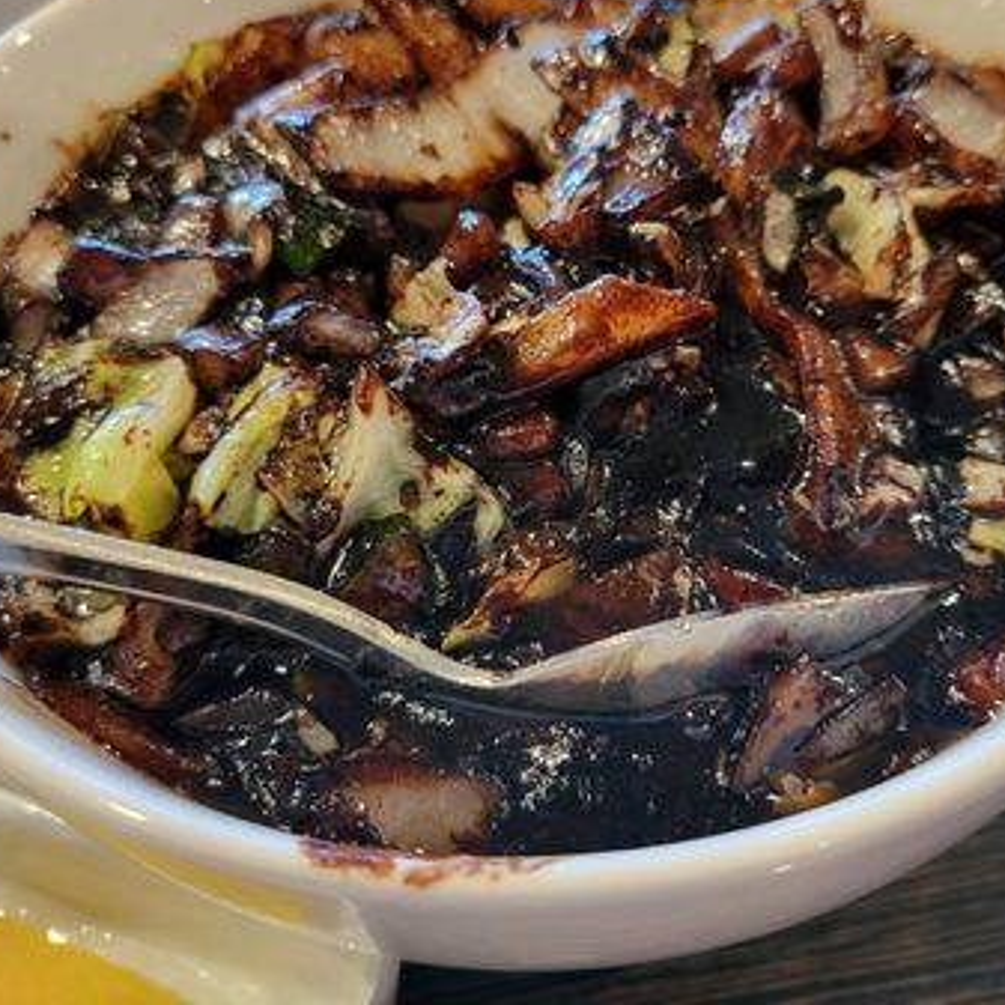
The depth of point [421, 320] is 11.9 in.
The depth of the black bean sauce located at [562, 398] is 11.5 in.
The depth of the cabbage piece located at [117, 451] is 11.2 in.
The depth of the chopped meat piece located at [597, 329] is 11.2 in.
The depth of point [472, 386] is 11.3 in.
